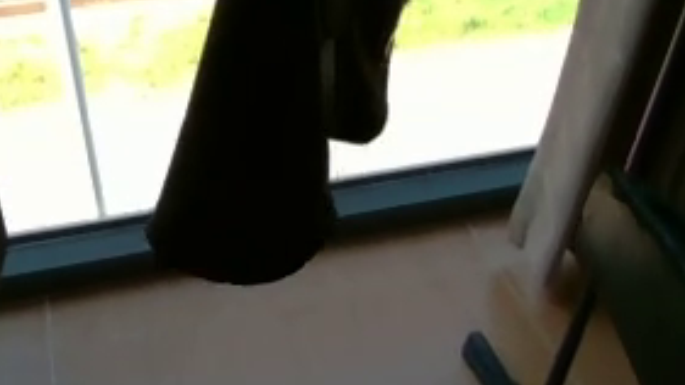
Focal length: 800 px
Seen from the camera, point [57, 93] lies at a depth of 4 feet.
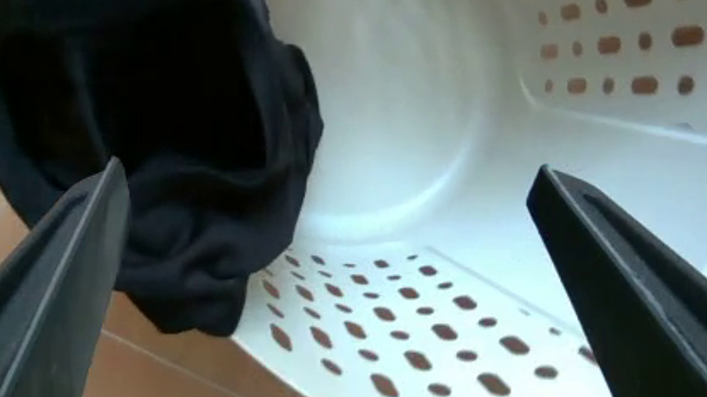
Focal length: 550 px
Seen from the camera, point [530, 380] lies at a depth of 1 foot.
